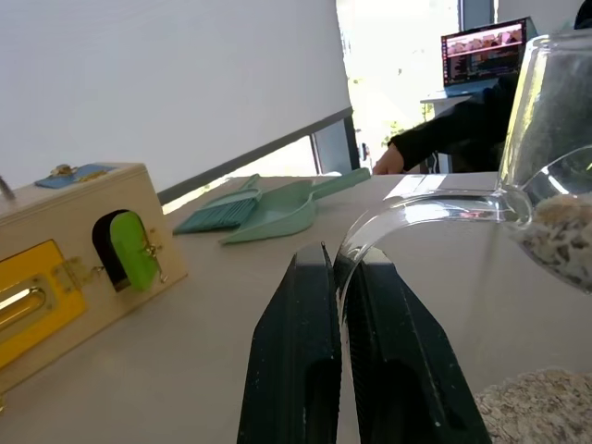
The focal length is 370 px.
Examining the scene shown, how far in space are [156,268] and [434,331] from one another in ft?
1.116

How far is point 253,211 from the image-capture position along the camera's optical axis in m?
0.509

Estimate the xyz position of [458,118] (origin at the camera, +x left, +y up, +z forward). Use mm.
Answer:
(-385, 253, 871)

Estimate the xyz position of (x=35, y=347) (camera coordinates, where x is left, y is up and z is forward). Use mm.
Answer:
(213, -101, 290)

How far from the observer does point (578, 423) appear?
0.535 ft

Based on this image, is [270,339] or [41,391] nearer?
[270,339]

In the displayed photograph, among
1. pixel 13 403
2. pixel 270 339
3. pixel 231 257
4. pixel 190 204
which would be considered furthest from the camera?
pixel 190 204

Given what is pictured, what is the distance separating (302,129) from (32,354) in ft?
3.266

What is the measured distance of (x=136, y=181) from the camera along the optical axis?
1.132 ft

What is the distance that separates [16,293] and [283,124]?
903 millimetres

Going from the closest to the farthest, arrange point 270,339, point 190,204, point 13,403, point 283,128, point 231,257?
1. point 270,339
2. point 13,403
3. point 231,257
4. point 190,204
5. point 283,128

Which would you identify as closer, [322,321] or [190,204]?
[322,321]

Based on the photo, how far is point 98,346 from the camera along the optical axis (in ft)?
1.028

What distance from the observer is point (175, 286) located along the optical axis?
15.13 inches

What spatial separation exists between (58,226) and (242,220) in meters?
0.222

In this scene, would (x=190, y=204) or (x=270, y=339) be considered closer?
(x=270, y=339)

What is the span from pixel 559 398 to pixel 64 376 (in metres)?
0.335

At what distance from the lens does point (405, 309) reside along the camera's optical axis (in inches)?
2.75

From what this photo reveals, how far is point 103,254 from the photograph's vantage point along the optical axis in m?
0.327

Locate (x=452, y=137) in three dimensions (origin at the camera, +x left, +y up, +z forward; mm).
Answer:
(-371, 208, 870)

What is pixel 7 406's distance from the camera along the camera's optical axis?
268 millimetres

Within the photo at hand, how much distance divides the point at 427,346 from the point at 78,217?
32.5cm

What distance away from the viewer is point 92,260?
32.0cm
